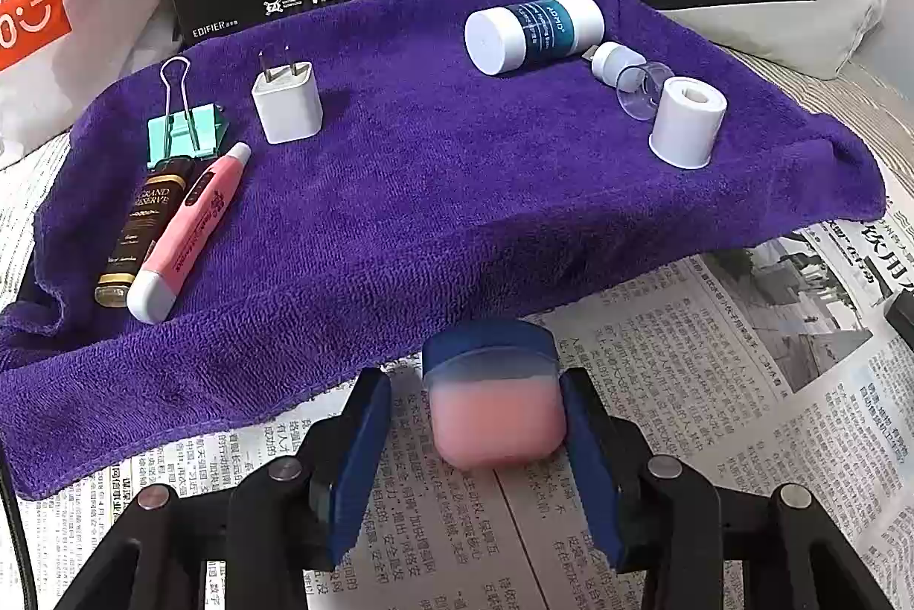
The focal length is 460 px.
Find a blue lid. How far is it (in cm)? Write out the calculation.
Position in the image: (482, 334)
Edges: (422, 350), (553, 338)
Apparent size = sqrt((553 - 422)**2 + (350 - 338)**2) = 132 px
Actual size ~ 3.4 cm
Depth = focal length * actual size / apparent size = 460 * 3.4 / 132 = 11.8 cm
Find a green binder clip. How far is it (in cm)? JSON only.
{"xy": [197, 129], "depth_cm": 18.5}
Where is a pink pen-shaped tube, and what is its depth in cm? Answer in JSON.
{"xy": [155, 287], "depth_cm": 12.7}
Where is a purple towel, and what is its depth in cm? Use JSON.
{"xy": [449, 194], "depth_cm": 17.0}
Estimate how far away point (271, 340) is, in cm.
10.2
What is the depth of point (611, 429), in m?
0.089
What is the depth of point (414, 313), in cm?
11.4
